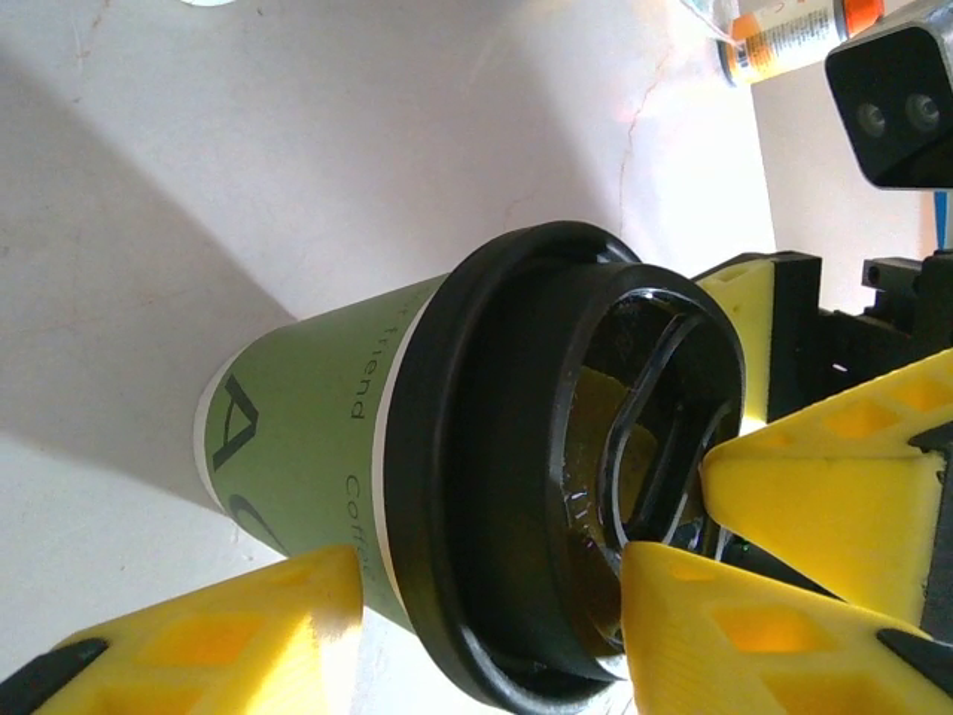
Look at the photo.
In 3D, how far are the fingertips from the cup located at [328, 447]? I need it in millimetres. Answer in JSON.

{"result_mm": 34}

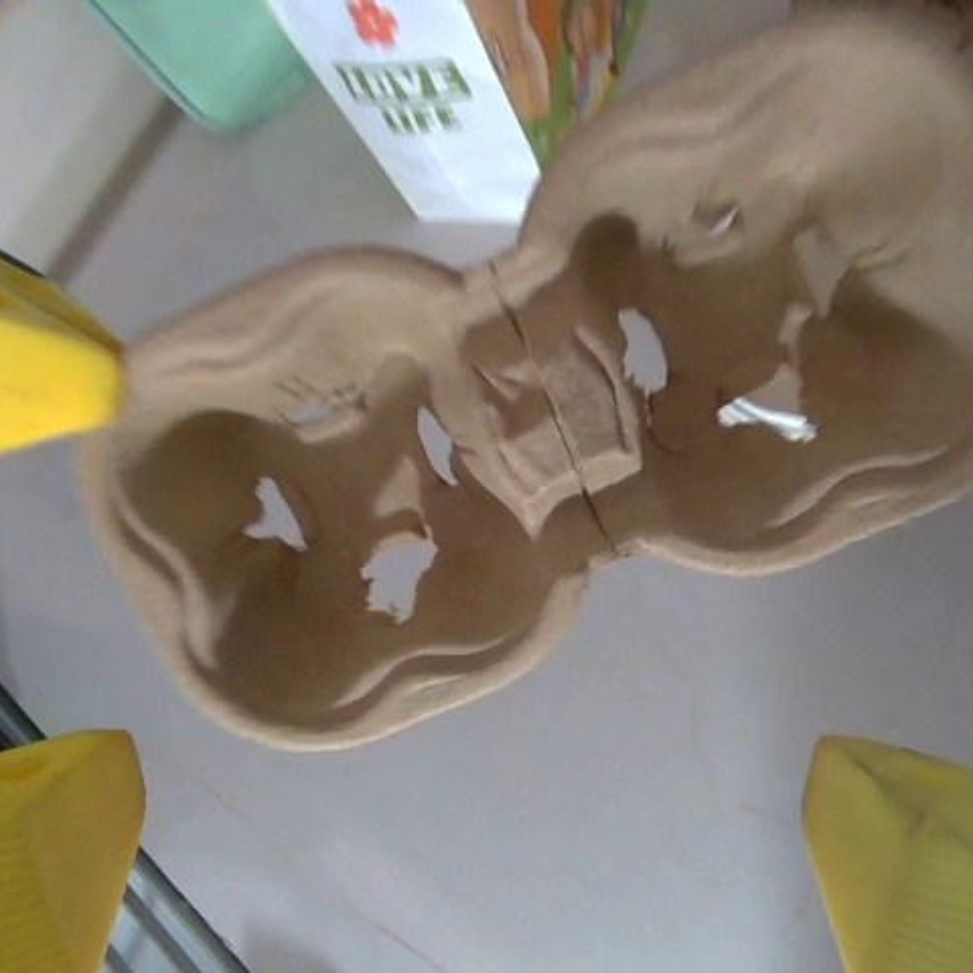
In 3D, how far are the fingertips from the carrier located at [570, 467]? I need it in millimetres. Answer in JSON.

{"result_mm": 89}

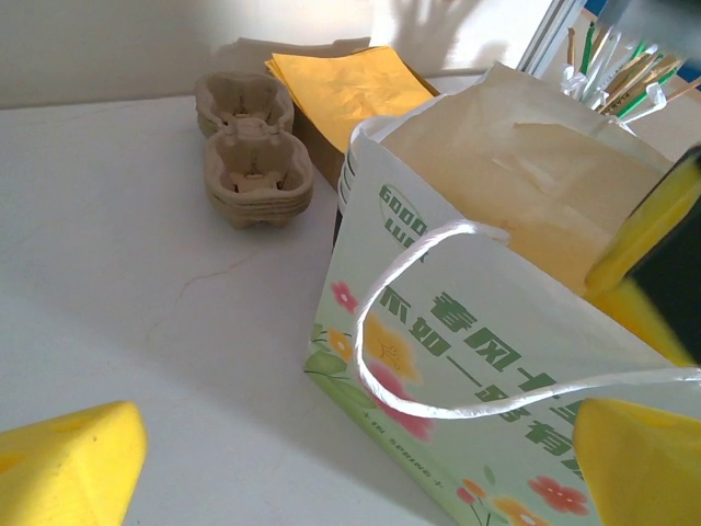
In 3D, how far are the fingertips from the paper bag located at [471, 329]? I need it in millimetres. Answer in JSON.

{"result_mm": 108}

